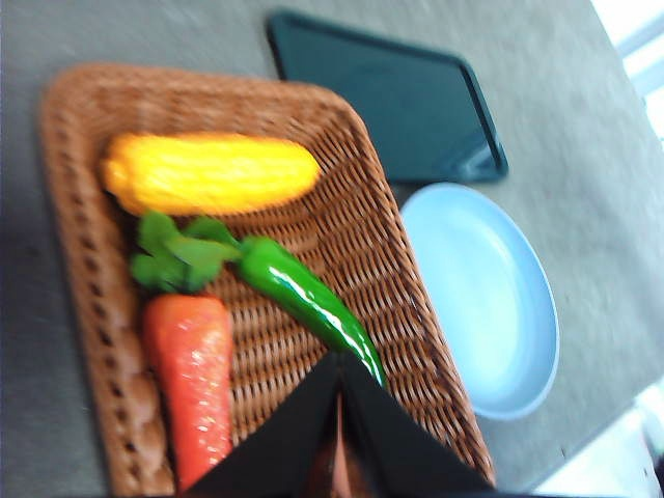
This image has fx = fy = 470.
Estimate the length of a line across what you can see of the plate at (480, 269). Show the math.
Physical span ≈ 20.6 cm
Opposite edges: (448, 184), (535, 409)
Apparent span = √((535 - 448)² + (409 - 184)²) = 241 px
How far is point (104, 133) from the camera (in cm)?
25.1
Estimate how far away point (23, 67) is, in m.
0.280
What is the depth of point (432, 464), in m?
0.074
